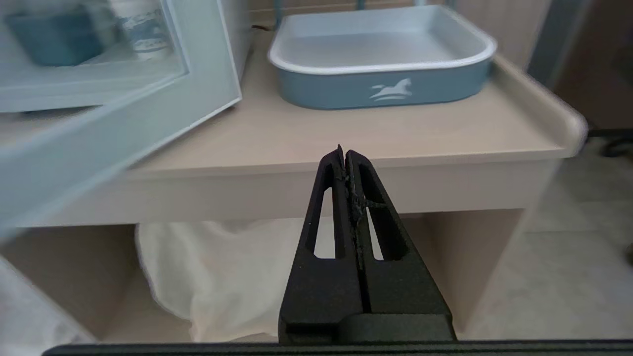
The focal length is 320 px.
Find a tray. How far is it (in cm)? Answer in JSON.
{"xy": [385, 74], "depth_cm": 42.5}
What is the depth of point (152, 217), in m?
0.433
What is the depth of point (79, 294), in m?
0.667
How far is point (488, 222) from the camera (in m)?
0.541
